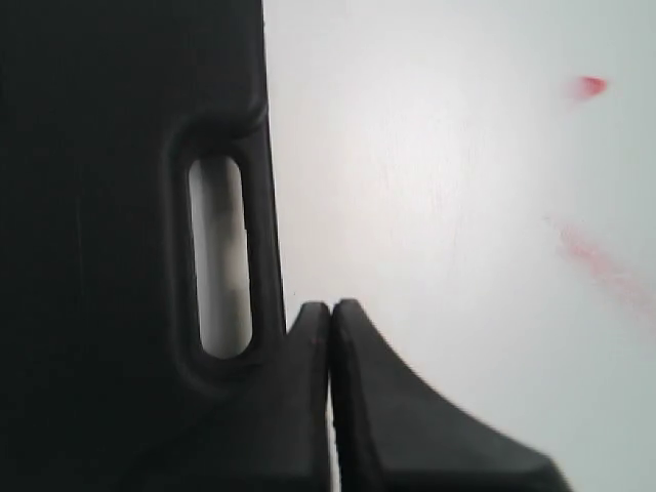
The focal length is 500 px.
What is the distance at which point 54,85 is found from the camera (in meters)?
0.192

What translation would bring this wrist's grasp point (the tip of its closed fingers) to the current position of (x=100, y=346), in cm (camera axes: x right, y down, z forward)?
(-8.6, 1.5, 7.1)

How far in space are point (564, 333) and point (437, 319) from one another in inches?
3.20

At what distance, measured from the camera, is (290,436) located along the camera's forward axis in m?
0.062

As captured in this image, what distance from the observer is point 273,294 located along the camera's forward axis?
205mm

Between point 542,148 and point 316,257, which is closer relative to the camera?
point 316,257

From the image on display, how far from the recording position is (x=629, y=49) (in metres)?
0.325

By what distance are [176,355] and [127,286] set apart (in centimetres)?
3.2

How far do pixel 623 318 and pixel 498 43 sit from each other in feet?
0.602

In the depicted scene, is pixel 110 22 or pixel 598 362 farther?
pixel 598 362

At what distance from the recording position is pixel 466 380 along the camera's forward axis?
28.8 cm

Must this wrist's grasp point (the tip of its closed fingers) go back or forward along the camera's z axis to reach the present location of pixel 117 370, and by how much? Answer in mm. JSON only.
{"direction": "forward", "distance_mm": 72}

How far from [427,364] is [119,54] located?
0.217 meters

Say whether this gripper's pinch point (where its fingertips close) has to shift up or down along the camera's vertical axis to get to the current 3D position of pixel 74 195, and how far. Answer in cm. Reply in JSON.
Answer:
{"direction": "up", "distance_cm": 4.2}

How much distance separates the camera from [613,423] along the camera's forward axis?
0.307 meters

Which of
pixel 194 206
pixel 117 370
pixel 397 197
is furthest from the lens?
pixel 397 197

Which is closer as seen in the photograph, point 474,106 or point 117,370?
point 117,370

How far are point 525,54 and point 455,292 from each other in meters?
0.150

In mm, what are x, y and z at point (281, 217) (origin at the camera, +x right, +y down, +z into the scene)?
(-24, -3, 269)

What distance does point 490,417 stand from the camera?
0.949 ft

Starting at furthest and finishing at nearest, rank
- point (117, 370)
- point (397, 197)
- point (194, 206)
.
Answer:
1. point (397, 197)
2. point (194, 206)
3. point (117, 370)

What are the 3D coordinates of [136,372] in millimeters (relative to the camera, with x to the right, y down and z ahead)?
(-72, 57, 193)

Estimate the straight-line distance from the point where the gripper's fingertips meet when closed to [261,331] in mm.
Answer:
88

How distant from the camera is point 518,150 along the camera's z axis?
0.303 metres

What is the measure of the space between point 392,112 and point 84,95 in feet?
0.524

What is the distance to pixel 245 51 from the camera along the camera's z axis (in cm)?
21.1

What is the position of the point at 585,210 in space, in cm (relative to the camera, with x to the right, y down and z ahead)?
(15.9, -0.8, 31.1)
